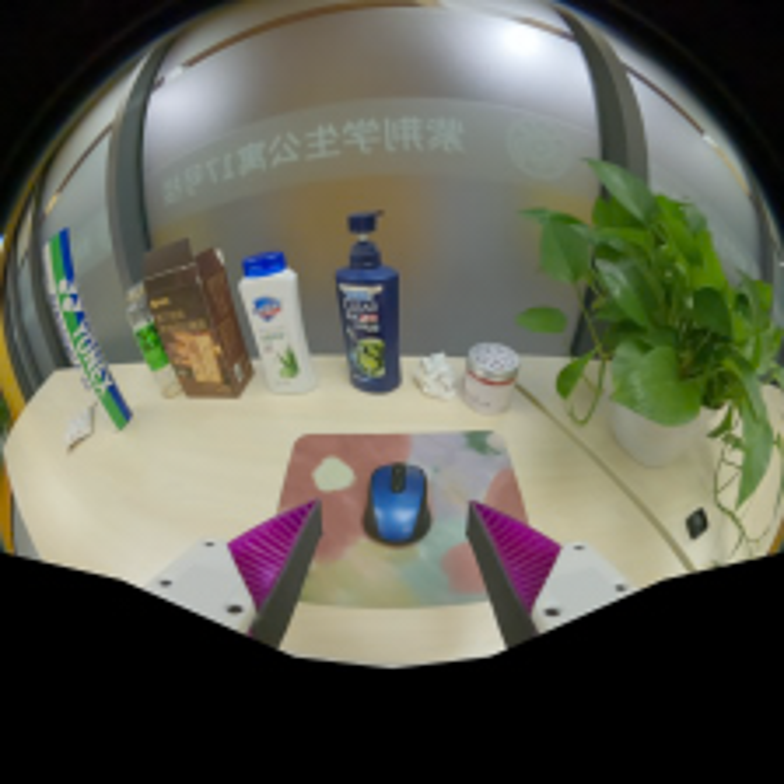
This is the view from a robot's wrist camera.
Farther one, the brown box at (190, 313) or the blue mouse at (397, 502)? The brown box
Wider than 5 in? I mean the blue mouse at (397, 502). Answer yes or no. No
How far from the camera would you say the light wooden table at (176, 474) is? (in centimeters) 31.9 cm
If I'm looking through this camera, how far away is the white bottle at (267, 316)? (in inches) 14.2 in
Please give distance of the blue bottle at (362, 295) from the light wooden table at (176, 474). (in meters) 0.334 m
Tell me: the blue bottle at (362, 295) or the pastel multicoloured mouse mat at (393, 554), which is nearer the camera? The pastel multicoloured mouse mat
